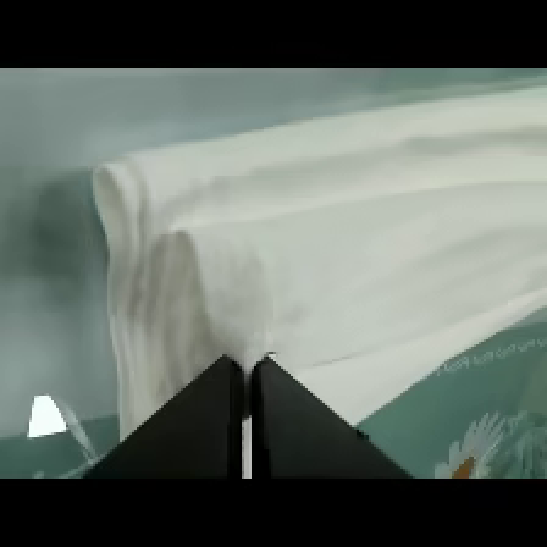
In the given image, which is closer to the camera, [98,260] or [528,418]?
[98,260]

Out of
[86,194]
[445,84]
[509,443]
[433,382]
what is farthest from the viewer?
[509,443]

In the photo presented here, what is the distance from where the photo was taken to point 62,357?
0.554 ft

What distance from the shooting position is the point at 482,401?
15.91 inches

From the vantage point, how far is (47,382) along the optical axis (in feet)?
0.553

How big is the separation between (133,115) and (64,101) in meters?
0.019

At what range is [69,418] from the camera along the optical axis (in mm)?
178

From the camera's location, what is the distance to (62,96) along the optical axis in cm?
14.2

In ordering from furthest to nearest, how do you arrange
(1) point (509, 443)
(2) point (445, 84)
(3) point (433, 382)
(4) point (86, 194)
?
(1) point (509, 443), (3) point (433, 382), (2) point (445, 84), (4) point (86, 194)

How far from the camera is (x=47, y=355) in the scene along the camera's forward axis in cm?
16.6

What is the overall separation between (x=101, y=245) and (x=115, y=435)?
6.7 centimetres

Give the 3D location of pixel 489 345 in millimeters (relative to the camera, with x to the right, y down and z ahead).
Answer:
(149, 40, 373)

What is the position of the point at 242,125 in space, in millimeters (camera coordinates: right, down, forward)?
(-4, -49, 181)

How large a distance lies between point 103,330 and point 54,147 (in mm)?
56

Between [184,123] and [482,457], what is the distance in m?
0.389

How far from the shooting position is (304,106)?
7.65 inches

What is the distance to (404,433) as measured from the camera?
34.1cm

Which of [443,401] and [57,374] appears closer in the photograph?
[57,374]

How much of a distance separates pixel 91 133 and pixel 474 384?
316 millimetres

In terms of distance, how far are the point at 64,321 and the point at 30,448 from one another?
0.041 metres

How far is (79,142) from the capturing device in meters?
0.149

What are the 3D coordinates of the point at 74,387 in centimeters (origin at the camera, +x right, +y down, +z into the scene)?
(-5.4, 3.1, 17.5)

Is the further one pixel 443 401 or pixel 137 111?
pixel 443 401
